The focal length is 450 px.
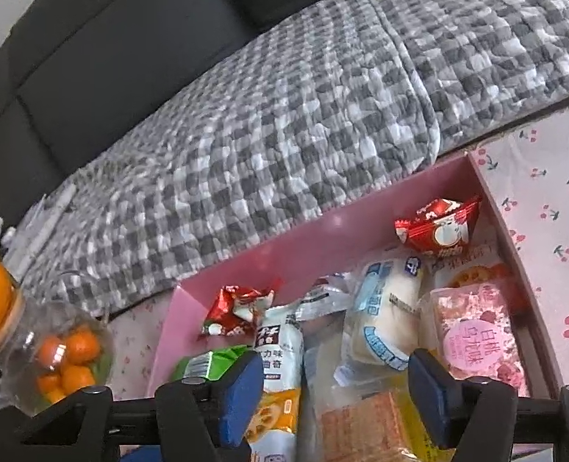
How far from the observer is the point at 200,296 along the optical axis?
0.375 m

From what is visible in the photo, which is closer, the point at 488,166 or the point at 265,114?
the point at 488,166

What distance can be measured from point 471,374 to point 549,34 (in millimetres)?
284

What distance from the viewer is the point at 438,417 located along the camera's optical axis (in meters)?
0.089

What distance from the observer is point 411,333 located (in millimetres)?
226

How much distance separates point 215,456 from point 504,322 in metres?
0.160

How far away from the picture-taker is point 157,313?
1.439 ft

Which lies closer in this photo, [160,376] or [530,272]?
[530,272]

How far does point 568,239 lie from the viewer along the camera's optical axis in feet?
0.763

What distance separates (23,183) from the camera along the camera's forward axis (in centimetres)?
103.8

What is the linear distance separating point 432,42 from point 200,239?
274 mm

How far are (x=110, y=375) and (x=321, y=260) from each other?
26.7 cm

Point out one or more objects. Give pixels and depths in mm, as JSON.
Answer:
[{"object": "cracker pack", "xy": [371, 432], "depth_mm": 175}]

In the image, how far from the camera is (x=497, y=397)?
8.1 centimetres

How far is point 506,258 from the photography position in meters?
0.222

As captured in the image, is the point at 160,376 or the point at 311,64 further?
the point at 311,64

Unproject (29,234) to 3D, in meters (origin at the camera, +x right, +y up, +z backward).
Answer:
(-0.543, -0.002, -0.859)

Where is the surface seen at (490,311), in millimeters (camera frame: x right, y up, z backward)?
(94, -37, -191)
